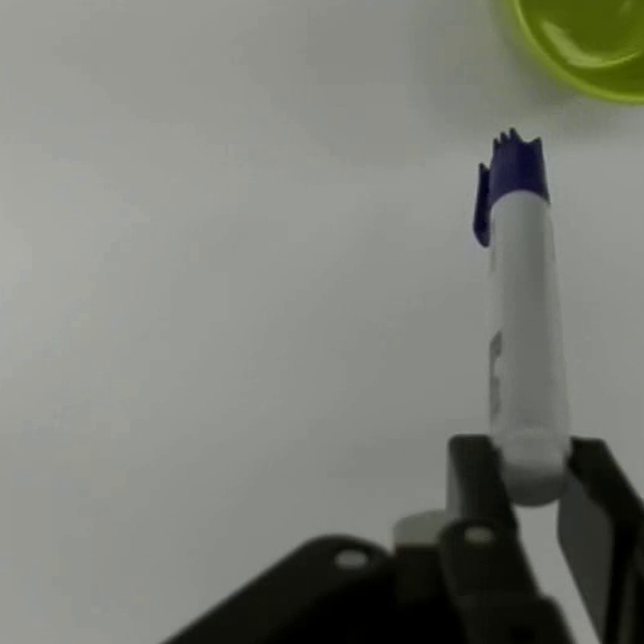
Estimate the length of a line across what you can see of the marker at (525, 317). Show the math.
Physical span: about 1.4 cm
Edge pixels: (492, 320), (559, 314)
Apparent span = sqrt((559 - 492)^2 + (320 - 314)^2) = 67 px
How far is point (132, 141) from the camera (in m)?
0.381
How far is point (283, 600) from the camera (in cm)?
11.1
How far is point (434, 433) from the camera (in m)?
0.427
